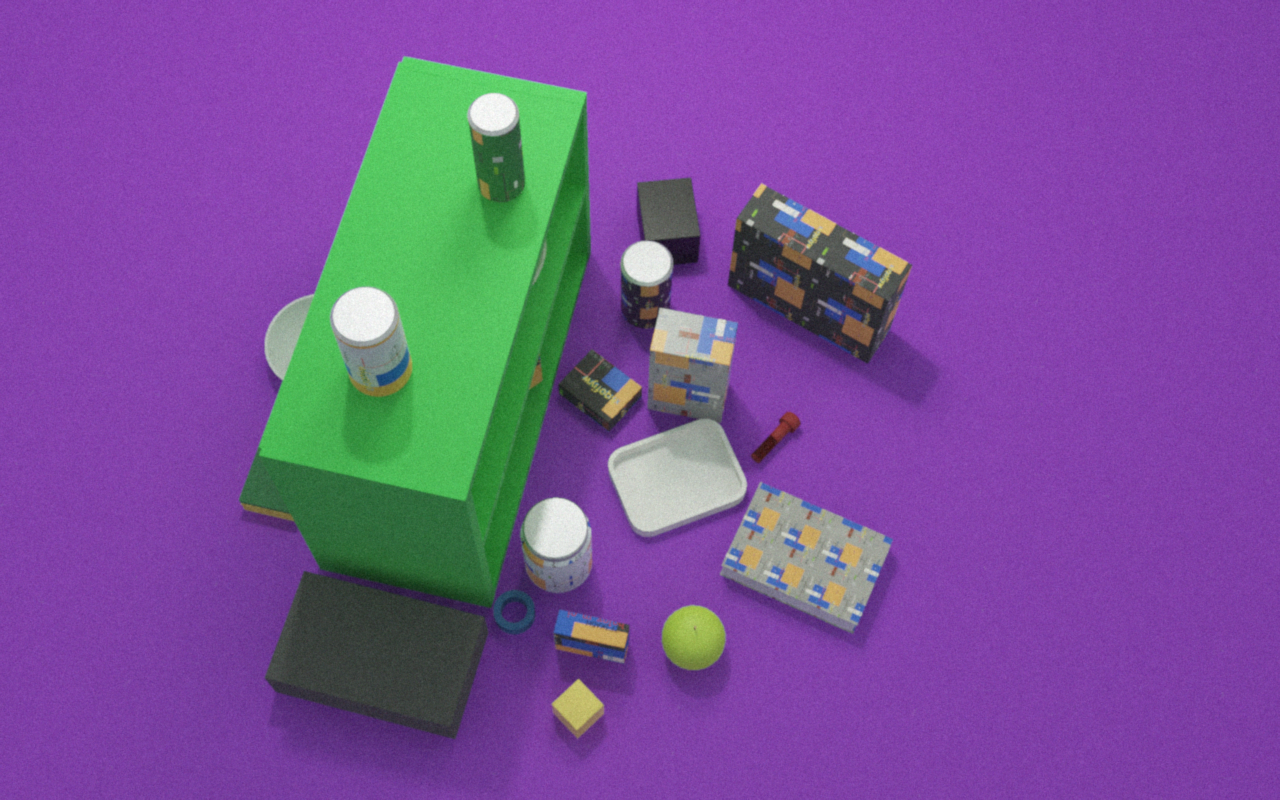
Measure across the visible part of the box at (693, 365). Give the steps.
True size ~ 9.6 cm
Edge pixels: (650, 357), (729, 372)
Apparent size = sqrt((729 - 650)**2 + (372 - 357)**2) = 80 px
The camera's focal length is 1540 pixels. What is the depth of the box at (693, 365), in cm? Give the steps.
Depth = focal length * true size / apparent size = 1540 * 9.6 / 80 = 184.8 cm
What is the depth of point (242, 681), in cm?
182.4
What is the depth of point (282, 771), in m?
1.780
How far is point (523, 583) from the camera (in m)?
1.880
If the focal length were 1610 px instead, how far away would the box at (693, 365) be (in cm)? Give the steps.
Depth = focal length * true size / apparent size = 1610 * 9.6 / 80 = 193.2 cm
